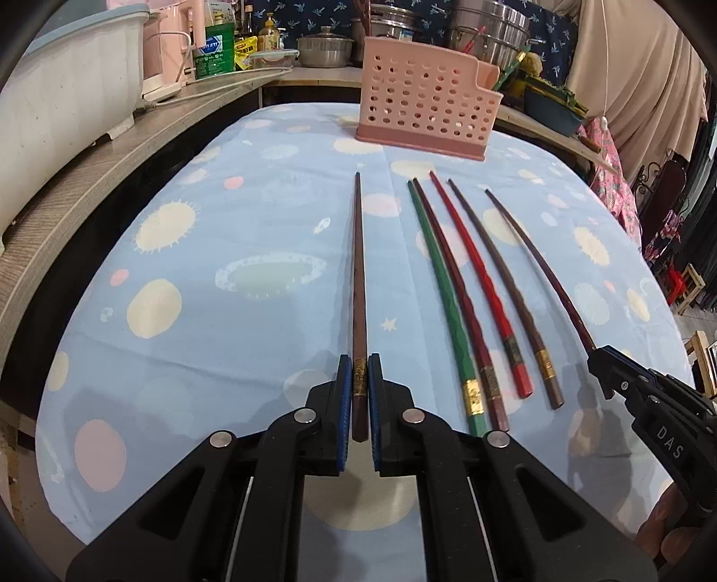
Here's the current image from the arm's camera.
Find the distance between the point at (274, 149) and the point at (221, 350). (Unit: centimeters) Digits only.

25.7

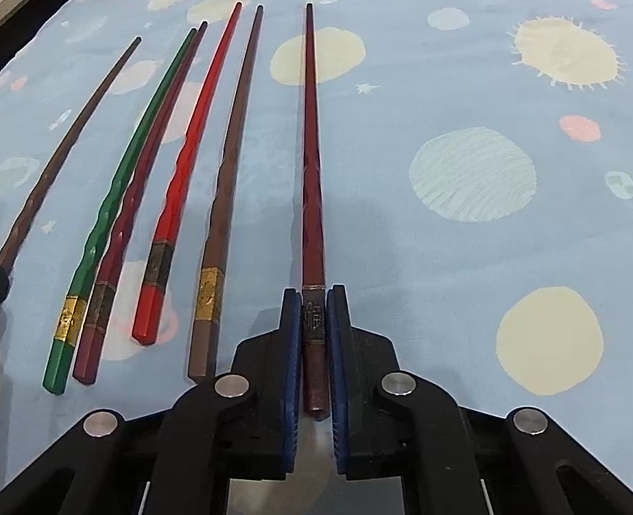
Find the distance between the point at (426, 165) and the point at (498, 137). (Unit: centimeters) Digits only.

3.4

